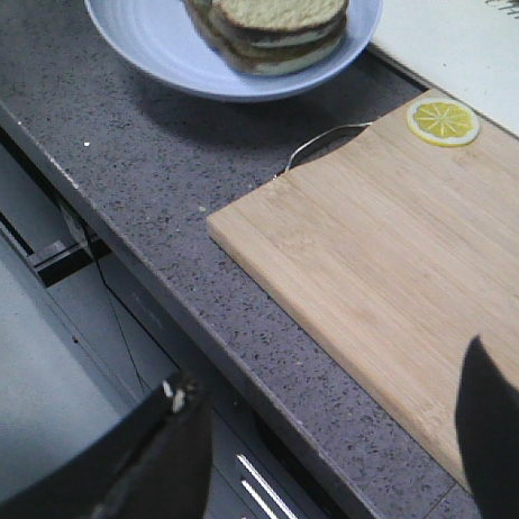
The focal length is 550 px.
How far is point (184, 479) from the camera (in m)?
0.099
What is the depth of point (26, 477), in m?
1.051
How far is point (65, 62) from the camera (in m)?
0.472
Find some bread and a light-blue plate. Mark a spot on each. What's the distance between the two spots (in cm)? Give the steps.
Bread: at (261, 36), depth ≈ 41.6 cm
Light-blue plate: at (154, 34), depth ≈ 47.4 cm
Difference in the image plane ≈ 10.0 cm
Depth difference = 47.4 - 41.6 = 5.8 cm
Distance = sqrt(difference in the image plane^2 + depth difference^2) = sqrt(10.0^2 + 5.8^2) = 11.6 cm
